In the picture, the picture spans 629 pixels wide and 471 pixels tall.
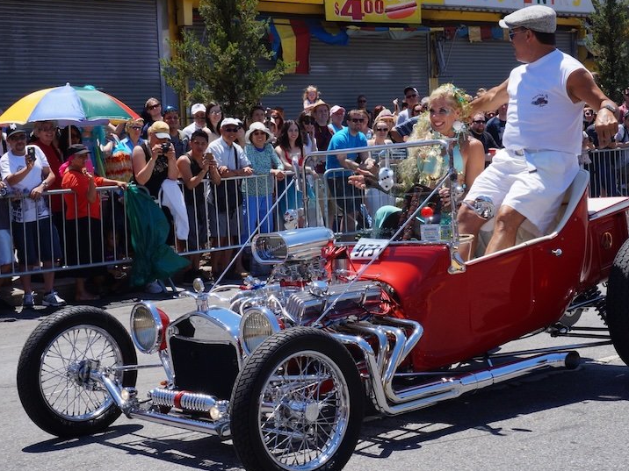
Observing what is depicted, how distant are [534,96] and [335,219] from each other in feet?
4.56

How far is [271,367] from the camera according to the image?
4462 millimetres

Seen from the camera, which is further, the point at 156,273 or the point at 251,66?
the point at 251,66

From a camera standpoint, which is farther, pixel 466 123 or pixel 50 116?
pixel 50 116

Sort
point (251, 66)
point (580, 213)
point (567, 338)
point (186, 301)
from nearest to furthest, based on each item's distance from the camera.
point (580, 213) → point (567, 338) → point (186, 301) → point (251, 66)

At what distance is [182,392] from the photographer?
5.05m

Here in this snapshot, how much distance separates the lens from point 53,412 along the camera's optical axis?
218 inches

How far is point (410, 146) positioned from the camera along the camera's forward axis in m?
5.93

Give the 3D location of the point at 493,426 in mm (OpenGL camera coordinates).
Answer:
(908, -973, -5469)

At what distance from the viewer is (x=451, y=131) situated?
6498mm

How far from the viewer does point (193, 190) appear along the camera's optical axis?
1172 cm

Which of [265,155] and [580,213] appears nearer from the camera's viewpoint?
[580,213]

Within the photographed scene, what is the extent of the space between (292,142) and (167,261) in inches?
112

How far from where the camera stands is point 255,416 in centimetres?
440

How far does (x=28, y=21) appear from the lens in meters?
17.9

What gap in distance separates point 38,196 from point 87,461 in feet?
19.1

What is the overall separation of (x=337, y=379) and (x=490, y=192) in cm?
213

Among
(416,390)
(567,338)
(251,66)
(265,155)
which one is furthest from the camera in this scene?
(251,66)

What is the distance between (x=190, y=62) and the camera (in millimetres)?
16818

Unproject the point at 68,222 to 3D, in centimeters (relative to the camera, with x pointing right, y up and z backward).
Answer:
(-247, 13, -1094)

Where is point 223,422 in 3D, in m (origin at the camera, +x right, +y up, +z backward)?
(-0.39, -0.81, -4.67)

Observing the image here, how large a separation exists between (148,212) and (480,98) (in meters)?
5.10

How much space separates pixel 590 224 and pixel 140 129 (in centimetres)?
718
